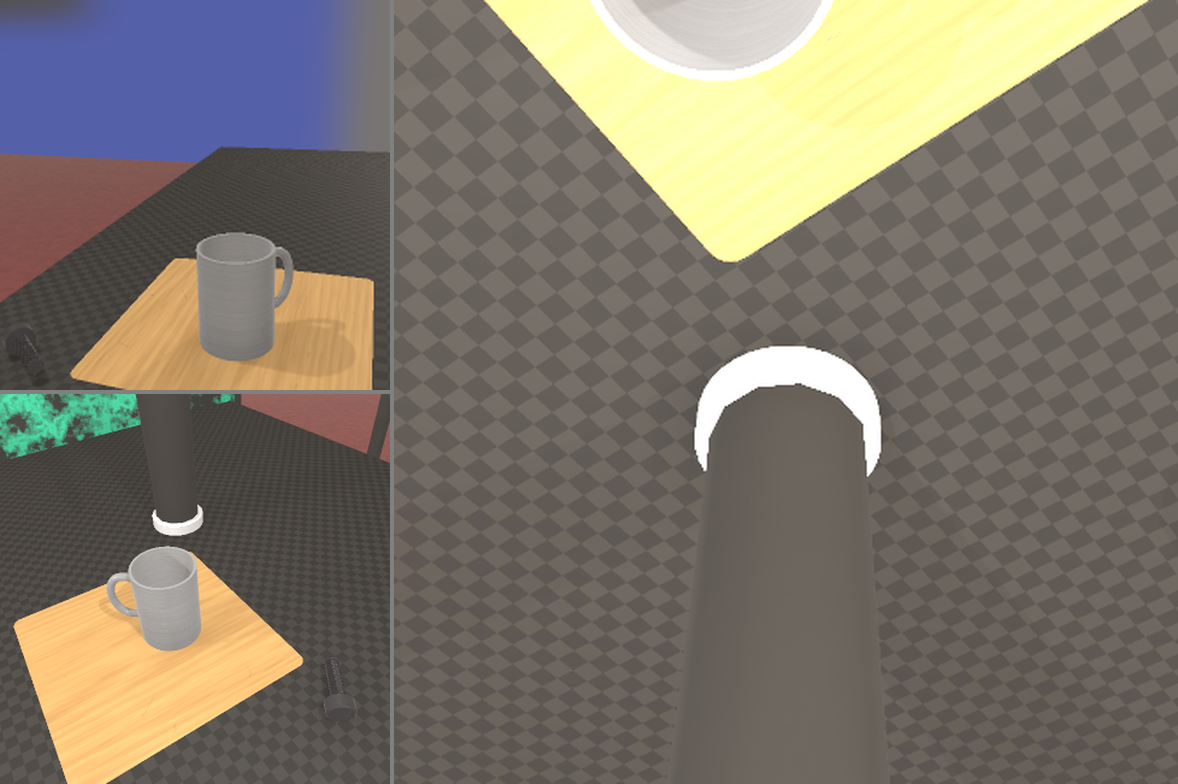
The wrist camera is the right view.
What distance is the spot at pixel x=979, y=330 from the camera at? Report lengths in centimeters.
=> Around 55.5 centimeters.
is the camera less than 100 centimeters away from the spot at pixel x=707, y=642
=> Yes
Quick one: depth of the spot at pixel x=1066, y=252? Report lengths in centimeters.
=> Depth: 53.0 centimeters.
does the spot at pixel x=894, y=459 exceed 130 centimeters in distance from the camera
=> No
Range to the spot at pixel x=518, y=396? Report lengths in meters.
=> Its depth is about 0.582 meters.
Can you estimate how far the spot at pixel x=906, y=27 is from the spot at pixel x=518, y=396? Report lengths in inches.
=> Best guess: 10.1 inches.
